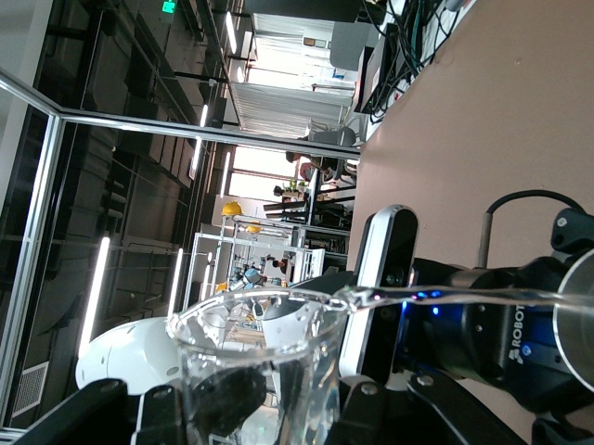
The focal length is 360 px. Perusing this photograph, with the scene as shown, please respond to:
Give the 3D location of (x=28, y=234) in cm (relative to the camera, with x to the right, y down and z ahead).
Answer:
(-95.4, 3.6, 125.3)

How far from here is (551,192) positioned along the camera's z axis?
346mm

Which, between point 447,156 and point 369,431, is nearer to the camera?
point 369,431

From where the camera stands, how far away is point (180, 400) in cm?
10.0

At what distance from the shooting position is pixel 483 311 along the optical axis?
156mm

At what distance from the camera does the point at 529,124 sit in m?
0.396

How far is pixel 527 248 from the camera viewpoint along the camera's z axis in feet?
1.218

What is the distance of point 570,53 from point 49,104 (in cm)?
146.7

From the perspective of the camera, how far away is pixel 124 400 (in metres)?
0.102

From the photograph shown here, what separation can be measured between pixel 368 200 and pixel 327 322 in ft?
3.451

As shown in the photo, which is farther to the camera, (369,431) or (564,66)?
(564,66)

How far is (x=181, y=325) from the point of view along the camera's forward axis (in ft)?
0.381

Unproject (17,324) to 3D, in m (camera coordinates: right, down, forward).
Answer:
(-0.978, 0.351, 1.235)

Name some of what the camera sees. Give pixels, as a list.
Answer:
- tilted glass (255,362)

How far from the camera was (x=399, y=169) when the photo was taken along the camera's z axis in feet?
2.811

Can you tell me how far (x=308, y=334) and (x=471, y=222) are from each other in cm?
43.2

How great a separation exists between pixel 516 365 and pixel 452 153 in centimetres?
49.2

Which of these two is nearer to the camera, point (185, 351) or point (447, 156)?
point (185, 351)
